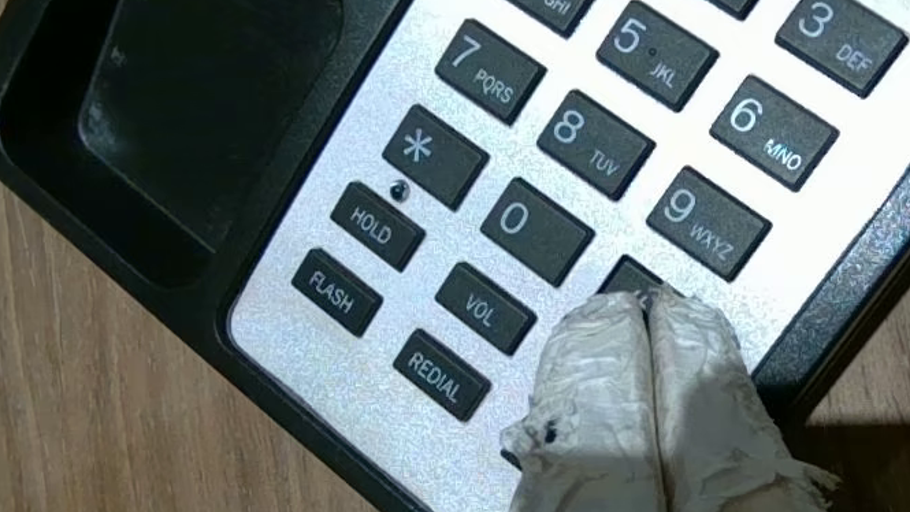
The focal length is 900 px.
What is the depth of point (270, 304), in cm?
13.8
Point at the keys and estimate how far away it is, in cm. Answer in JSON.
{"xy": [594, 143], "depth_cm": 12.2}
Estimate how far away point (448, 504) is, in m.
0.129
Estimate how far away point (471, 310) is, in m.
0.127
